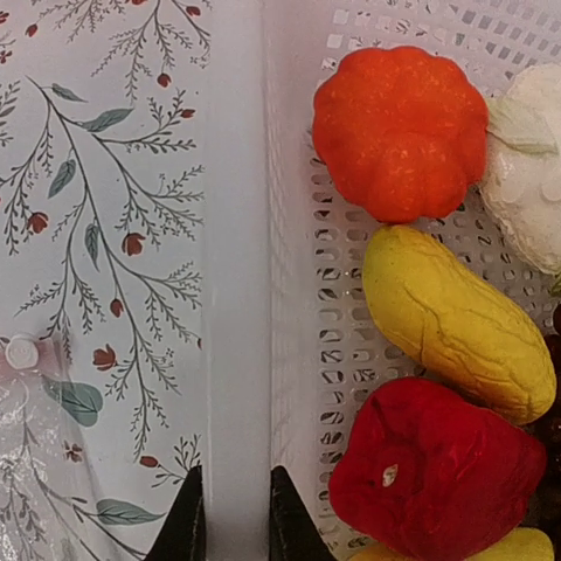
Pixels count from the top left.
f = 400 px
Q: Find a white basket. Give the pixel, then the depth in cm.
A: <236, 175>, 8 centimeters
